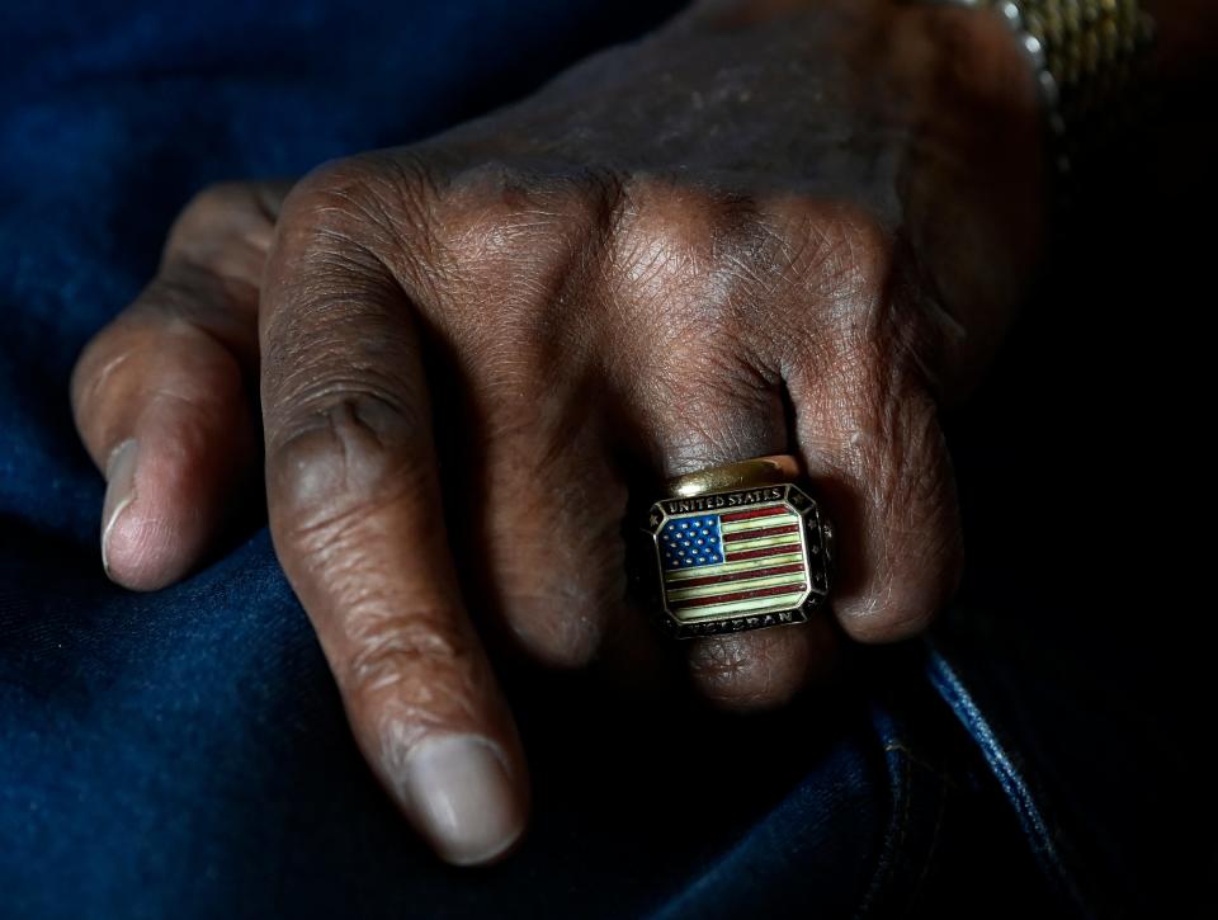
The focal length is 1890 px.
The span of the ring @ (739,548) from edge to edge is 22 mm.
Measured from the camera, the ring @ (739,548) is 217 mm away.
